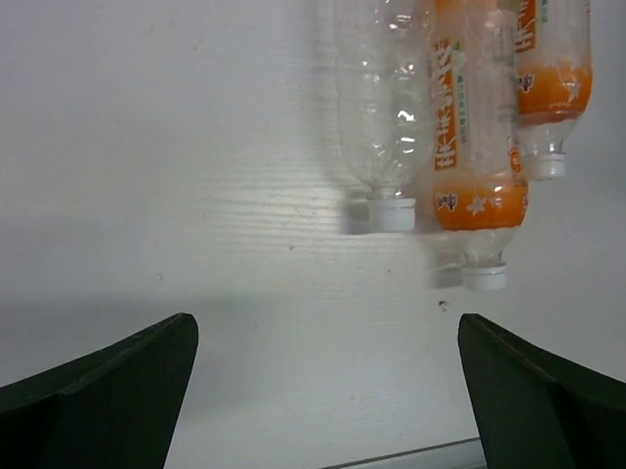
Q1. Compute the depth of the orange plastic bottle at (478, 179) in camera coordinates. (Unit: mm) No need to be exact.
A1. 278

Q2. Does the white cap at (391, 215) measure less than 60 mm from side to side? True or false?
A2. true

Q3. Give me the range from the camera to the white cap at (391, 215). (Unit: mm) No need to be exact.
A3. 276

